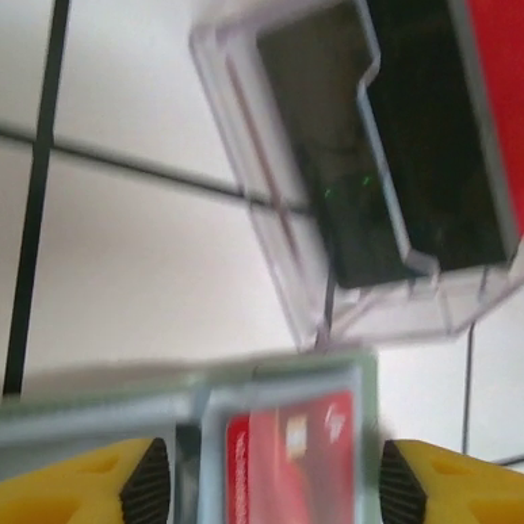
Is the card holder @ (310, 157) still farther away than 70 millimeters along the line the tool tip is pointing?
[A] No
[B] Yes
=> B
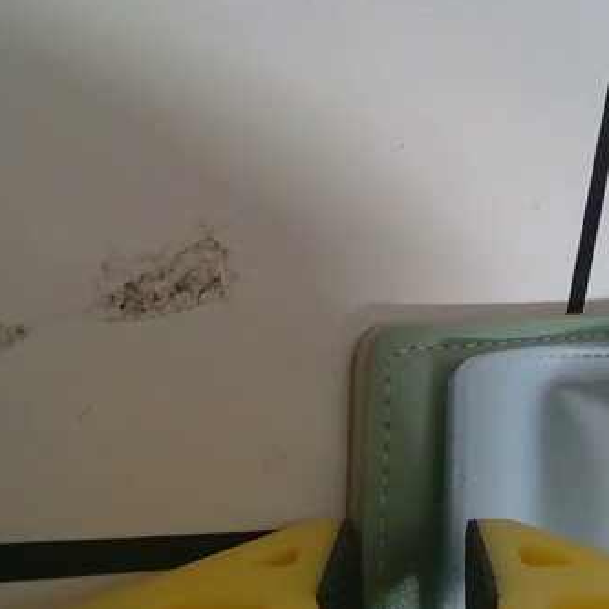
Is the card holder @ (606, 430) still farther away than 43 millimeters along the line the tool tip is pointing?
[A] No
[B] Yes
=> A
